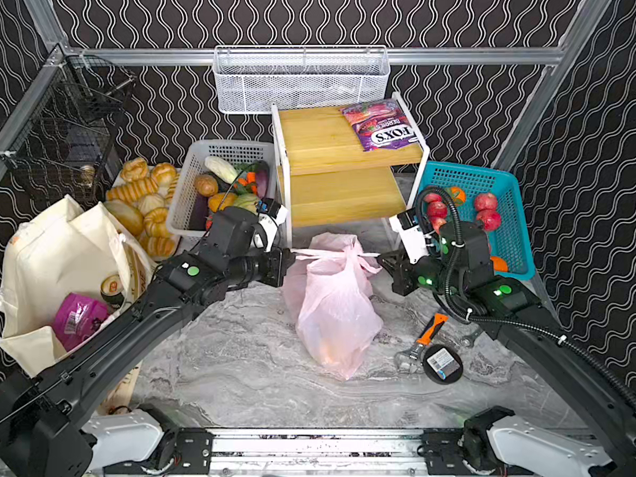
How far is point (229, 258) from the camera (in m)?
0.571
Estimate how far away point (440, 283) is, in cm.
64.7
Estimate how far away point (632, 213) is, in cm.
75.4
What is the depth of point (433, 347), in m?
0.880
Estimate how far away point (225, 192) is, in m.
1.142
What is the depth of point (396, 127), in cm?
81.1
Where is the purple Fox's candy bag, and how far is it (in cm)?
(379, 125), 81.8 cm
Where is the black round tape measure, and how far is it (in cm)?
(443, 365), 84.6 cm
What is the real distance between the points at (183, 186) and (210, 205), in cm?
9.1
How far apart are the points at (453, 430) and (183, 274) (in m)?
0.639
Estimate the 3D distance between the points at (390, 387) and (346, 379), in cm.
9.5
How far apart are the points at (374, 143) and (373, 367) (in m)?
0.483
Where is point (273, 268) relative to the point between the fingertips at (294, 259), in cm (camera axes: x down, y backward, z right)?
0.6, 9.8, -3.8
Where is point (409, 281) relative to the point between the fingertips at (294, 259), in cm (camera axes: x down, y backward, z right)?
3.2, 6.6, 20.4
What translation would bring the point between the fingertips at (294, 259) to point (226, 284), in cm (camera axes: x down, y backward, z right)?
1.6, 19.2, -10.3
